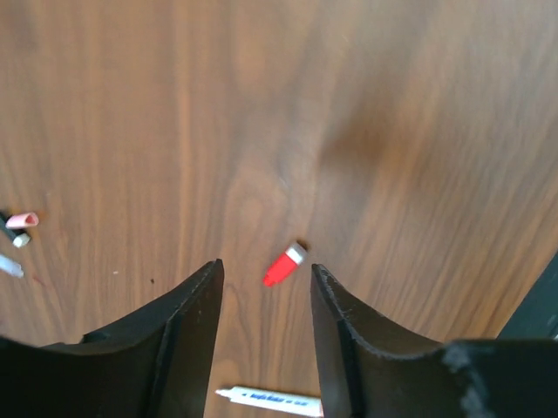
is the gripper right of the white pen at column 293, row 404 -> No
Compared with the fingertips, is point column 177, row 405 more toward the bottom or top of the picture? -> Bottom
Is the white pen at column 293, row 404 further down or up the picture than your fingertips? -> Down
